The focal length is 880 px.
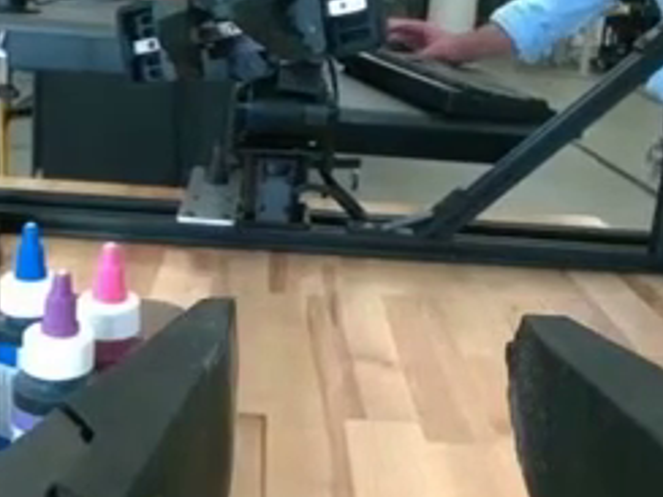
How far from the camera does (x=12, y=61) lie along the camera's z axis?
94.8 centimetres

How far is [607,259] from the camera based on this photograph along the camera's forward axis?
75.6 centimetres

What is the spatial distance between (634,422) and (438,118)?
3.139 ft

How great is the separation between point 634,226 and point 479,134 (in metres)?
0.229

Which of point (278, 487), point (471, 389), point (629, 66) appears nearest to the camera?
point (278, 487)

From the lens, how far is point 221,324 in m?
0.097

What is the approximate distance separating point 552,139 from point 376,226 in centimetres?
16.0

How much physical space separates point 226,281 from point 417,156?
1.364 ft

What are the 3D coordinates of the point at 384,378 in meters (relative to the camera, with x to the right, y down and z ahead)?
(0.031, 0.077, 0.532)

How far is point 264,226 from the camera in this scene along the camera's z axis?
0.728 metres

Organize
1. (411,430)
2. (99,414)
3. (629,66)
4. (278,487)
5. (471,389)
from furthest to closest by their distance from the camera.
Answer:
(629,66)
(471,389)
(411,430)
(278,487)
(99,414)

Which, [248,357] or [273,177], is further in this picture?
[273,177]

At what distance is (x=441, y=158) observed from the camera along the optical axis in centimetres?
100.2

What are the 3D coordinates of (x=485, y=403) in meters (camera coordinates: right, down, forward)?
(0.088, 0.088, 0.517)

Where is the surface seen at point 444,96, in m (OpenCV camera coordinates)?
(0.129, -0.176, 1.010)

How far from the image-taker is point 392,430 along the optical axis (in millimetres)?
480

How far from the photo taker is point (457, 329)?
2.011ft

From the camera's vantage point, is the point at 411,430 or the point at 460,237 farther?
the point at 460,237

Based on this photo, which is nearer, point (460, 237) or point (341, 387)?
point (341, 387)

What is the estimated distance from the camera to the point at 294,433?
466mm

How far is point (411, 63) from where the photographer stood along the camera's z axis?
109.4cm

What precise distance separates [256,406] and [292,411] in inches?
0.78

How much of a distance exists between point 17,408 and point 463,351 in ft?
1.055
